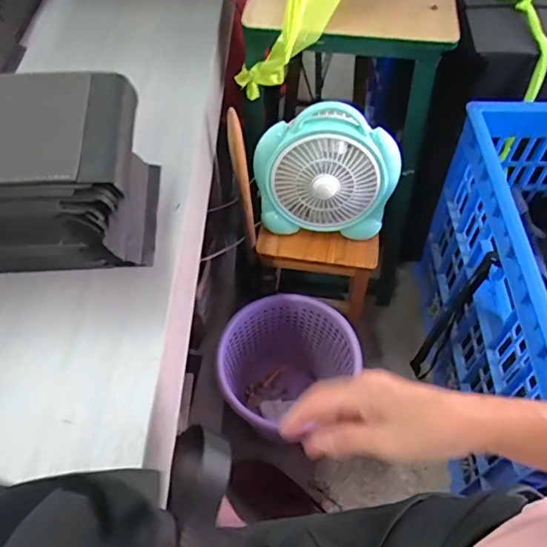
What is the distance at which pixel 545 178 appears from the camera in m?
1.043

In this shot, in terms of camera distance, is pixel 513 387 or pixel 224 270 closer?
pixel 513 387

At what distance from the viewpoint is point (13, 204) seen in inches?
17.19

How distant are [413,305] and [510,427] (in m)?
1.047

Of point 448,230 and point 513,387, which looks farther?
point 448,230

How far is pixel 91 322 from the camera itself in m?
0.501

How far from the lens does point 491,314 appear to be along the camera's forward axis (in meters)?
0.850

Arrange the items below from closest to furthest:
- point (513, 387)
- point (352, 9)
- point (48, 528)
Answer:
point (48, 528) < point (513, 387) < point (352, 9)

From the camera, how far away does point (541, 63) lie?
97.7 cm

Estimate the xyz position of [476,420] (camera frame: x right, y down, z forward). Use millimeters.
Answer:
(144, 104, 359)

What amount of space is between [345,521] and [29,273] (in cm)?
40.5

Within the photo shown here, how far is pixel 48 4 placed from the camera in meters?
0.839

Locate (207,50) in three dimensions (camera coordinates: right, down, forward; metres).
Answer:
(-0.103, -0.345, 0.788)

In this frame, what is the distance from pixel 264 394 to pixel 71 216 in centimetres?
85.7

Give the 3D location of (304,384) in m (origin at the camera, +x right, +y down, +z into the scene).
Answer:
(0.073, 0.262, 1.203)

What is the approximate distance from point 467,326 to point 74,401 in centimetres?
75.5

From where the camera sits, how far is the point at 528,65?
0.959 m

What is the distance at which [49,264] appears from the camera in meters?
0.520

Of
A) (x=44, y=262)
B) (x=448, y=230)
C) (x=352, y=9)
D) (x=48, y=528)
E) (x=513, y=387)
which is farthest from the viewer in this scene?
(x=448, y=230)

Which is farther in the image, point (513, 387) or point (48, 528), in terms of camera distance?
point (513, 387)

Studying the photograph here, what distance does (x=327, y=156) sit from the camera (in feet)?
2.694

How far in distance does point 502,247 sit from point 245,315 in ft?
1.635

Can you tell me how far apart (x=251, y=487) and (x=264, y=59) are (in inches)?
32.45
